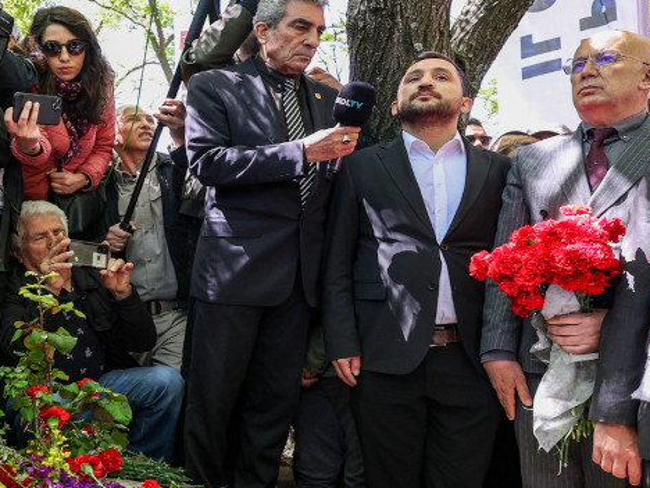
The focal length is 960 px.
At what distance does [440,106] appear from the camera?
12.8 ft

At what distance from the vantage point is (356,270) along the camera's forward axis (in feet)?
12.7

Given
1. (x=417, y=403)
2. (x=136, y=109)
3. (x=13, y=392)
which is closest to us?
(x=13, y=392)

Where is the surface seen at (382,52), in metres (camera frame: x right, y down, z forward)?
(0.26, -0.94, 4.94)

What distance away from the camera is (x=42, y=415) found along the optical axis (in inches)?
110

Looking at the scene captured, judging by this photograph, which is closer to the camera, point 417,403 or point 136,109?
point 417,403

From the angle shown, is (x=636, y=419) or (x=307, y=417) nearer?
(x=636, y=419)

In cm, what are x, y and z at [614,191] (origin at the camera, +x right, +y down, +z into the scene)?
(92, -17, 343)

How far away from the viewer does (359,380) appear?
12.5ft

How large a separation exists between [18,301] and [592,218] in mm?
2051

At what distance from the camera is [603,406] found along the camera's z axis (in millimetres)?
3056

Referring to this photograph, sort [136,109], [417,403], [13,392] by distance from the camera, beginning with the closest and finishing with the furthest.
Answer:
[13,392] < [417,403] < [136,109]

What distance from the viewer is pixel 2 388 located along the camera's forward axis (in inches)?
140

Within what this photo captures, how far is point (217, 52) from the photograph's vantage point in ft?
14.2

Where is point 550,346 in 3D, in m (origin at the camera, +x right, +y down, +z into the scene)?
(0.71, 0.34, 3.35)

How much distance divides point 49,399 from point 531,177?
1.95m

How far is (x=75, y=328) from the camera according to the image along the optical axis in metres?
3.74

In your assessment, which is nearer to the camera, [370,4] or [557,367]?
[557,367]

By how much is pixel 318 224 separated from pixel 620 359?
4.35 feet

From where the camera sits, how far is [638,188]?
10.8 feet

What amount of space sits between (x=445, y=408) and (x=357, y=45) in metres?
2.08

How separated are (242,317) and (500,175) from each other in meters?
1.14

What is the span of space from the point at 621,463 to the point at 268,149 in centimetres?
162
